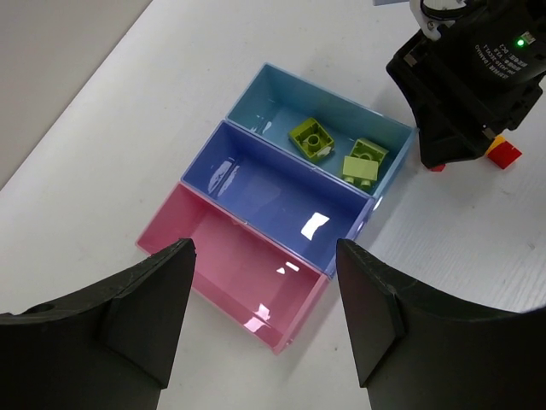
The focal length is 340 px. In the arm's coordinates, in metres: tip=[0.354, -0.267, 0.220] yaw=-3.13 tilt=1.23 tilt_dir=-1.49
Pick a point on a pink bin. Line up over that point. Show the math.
Pink bin: at (226, 257)
Going straight down, the gripper lands at: (313, 290)
Offset right in the picture ~ -0.092 m
Offset up in the picture ~ 0.037 m
Picture right, in the arm's axes = (cos(yaw), sin(yaw)) = (cos(-3.13), sin(-3.13)) = (-1.000, -0.012)
Picture up, in the arm's axes = (-sin(yaw), cos(yaw)) = (0.012, -1.000)
Move = offset right * picture right + offset up * picture up = -0.092 * (-1.000, -0.012) + 0.037 * (0.012, -1.000) = (0.092, -0.036) m
Target = tip + move = (0.354, -0.267) + (0.092, -0.036) = (0.446, -0.303) m
Distance to move = sqrt(0.092**2 + (-0.036)**2) = 0.099 m
Lined up before moving (within 0.02 m)? 0.099 >= 0.02, so no
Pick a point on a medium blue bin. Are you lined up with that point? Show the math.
Medium blue bin: at (257, 183)
Going straight down, the gripper lands at: (313, 290)
Offset right in the picture ~ -0.058 m
Offset up in the picture ~ 0.120 m
Picture right, in the arm's axes = (cos(yaw), sin(yaw)) = (cos(-3.13), sin(-3.13)) = (-1.000, -0.012)
Picture up, in the arm's axes = (-sin(yaw), cos(yaw)) = (0.012, -1.000)
Move = offset right * picture right + offset up * picture up = -0.058 * (-1.000, -0.012) + 0.120 * (0.012, -1.000) = (0.059, -0.119) m
Target = tip + move = (0.354, -0.267) + (0.059, -0.119) = (0.413, -0.386) m
Distance to move = sqrt(0.059**2 + (-0.119)**2) = 0.133 m
Lined up (within 0.02 m)? 0.133 >= 0.02, so no
